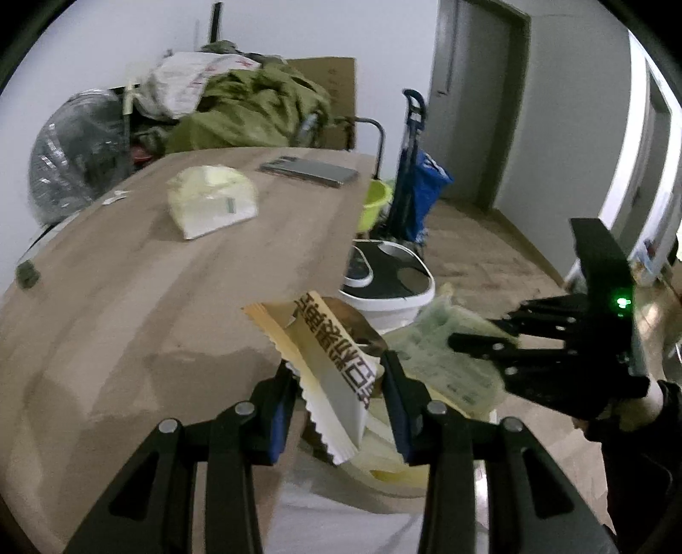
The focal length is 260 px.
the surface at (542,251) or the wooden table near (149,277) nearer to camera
The wooden table near (149,277).
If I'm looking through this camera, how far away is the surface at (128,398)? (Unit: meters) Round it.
0.13 m.
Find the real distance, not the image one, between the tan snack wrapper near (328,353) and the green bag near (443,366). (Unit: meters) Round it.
0.14 m.
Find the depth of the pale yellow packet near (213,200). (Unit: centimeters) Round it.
25 cm.
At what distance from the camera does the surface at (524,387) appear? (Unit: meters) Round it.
0.13 m.
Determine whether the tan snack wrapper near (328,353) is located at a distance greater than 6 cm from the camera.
Yes.
